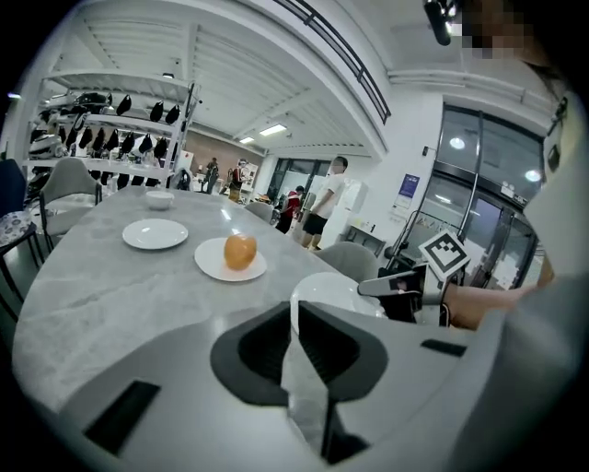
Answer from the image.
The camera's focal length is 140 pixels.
farther from camera: the spot at <186, 256> than the spot at <239, 312>? -> yep
how far away is the spot at <343, 280> from the camera in this shot
In millimeters, please. -> 270 mm from the camera.
Find the distance between the spot at <373, 175> and the camera. In millimeters, please. -> 2823 mm or so.
